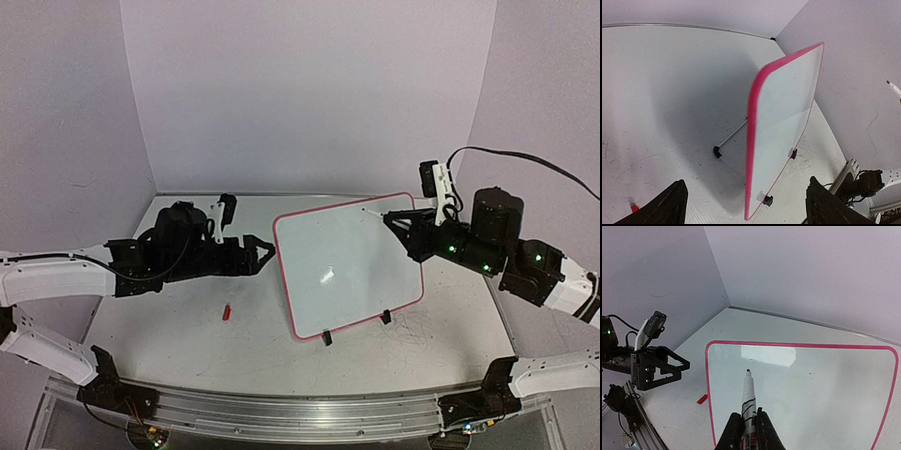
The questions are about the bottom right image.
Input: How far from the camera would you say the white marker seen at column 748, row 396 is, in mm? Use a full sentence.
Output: Relative to the camera, the white marker seen at column 748, row 396 sits at a depth of 105 mm.
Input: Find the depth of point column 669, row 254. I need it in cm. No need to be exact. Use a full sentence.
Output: Along the camera's viewing axis, point column 669, row 254 is 64 cm out.
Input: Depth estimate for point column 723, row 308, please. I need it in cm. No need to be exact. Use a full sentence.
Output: From the viewpoint of this photo, point column 723, row 308 is 100 cm away.
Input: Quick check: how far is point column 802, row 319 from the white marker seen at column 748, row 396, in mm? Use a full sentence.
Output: Measured point to point, point column 802, row 319 and the white marker seen at column 748, row 396 are 672 mm apart.
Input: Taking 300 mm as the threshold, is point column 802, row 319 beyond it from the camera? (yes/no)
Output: yes
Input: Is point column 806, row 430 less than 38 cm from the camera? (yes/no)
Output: yes
